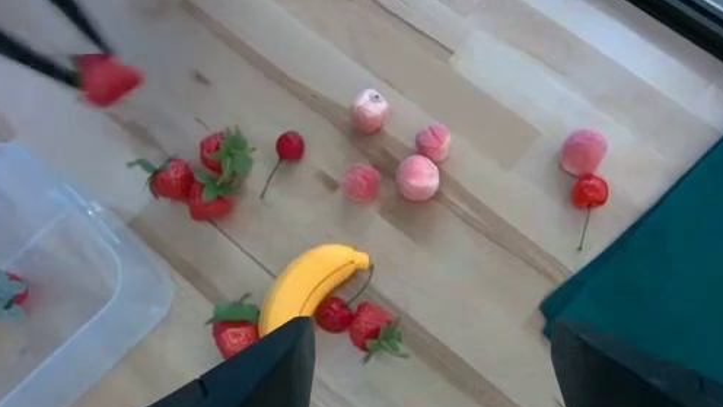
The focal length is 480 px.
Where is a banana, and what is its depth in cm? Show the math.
Location: (327, 264)
Endpoints: (260, 321), (349, 248)
Apparent size = √((349 − 260)² + (321 − 248)²) = 115 px
Real size ≈ 7.8 cm
Depth = focal length × real size ÷ apparent size = 480 × 7.8 ÷ 115 = 32.6 cm
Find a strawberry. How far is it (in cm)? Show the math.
Location: (372, 330)
Endpoints: (368, 302), (380, 352)
Apparent size = √((380 − 368)² + (352 − 302)²) = 51 px
Real size ≈ 3.5 cm
Depth = focal length × real size ÷ apparent size = 480 × 3.5 ÷ 51 = 32.9 cm
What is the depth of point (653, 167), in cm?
36.2
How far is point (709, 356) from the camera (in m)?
0.325
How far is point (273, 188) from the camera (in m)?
0.371
